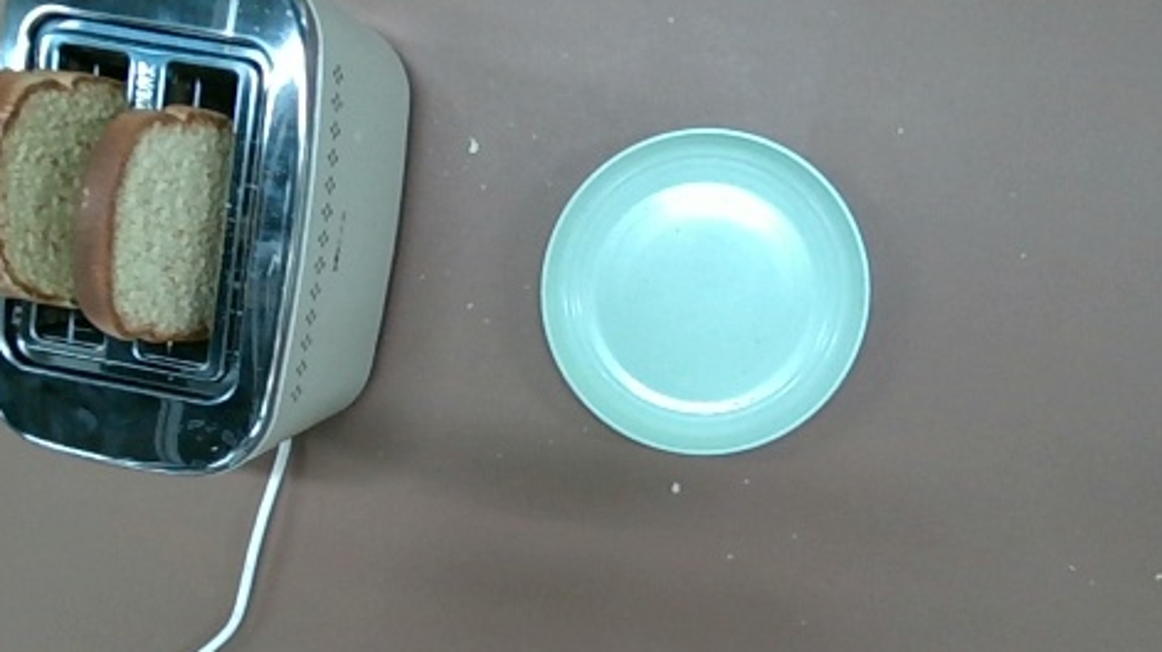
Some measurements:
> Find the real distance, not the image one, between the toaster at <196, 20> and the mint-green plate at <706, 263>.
32 centimeters
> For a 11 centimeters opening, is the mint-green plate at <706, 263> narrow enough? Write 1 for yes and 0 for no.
0
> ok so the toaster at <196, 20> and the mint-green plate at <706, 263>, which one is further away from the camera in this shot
the mint-green plate
